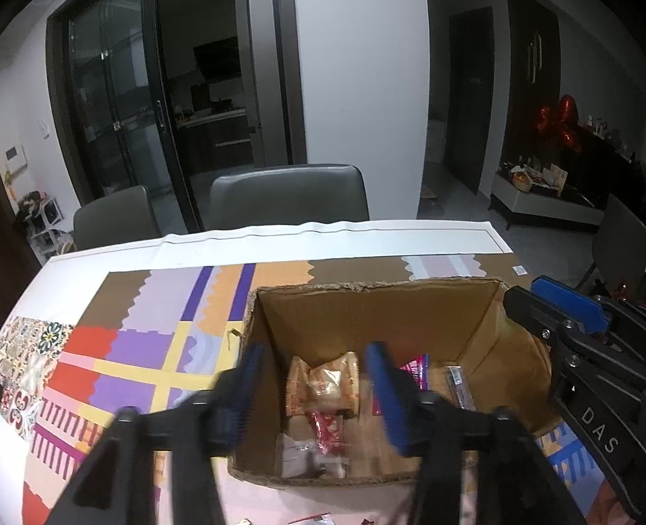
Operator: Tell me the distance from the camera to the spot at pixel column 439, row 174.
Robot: 9.4 feet
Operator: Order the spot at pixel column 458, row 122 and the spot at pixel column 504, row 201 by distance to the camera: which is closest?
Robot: The spot at pixel column 504, row 201
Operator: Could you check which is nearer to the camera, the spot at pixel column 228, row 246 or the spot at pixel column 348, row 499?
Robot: The spot at pixel column 348, row 499
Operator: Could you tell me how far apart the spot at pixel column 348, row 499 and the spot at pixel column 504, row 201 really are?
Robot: 7.9 feet
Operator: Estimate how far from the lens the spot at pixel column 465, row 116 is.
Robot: 7.8 feet
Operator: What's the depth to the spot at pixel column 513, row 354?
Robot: 0.6 feet
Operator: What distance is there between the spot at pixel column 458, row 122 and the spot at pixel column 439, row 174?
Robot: 2.4 feet
